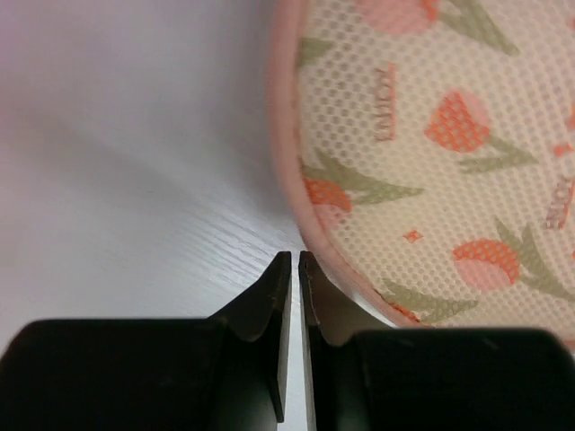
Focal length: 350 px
what is distance between the surface at (x=150, y=149) and the surface at (x=151, y=258)
Answer in cm. Digits only. Answer: 5.5
How far from the surface at (x=13, y=270) is the surface at (x=396, y=41) in cm? Digits only. Answer: 20.4
how far the surface at (x=278, y=49) from the surface at (x=492, y=320)
Answer in cm. Digits only. Answer: 13.6
